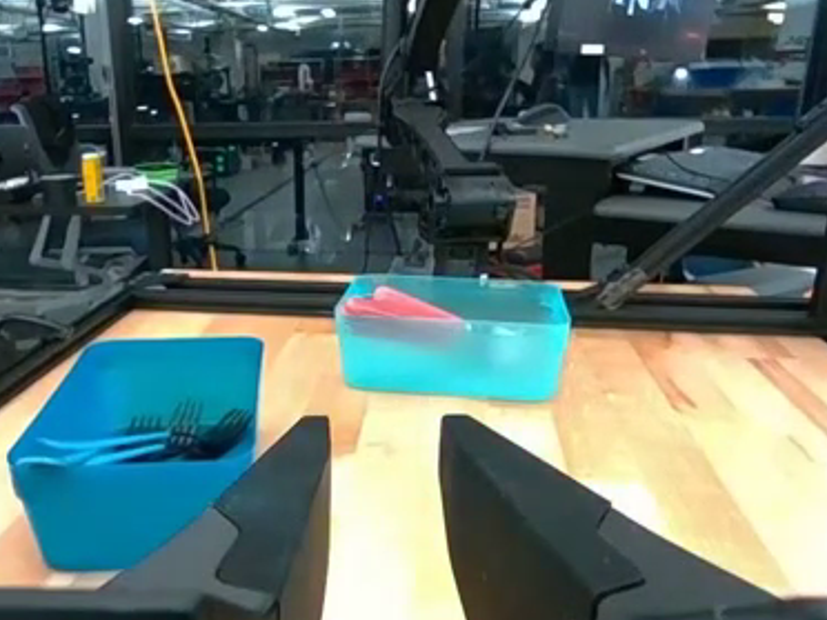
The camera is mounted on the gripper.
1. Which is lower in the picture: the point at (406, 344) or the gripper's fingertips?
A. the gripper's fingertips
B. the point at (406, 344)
A
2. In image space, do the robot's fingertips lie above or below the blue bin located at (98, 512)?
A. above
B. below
A
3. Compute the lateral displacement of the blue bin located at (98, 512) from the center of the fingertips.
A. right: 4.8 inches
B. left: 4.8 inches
B
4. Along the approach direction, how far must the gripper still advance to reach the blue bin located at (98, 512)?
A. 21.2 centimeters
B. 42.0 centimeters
A
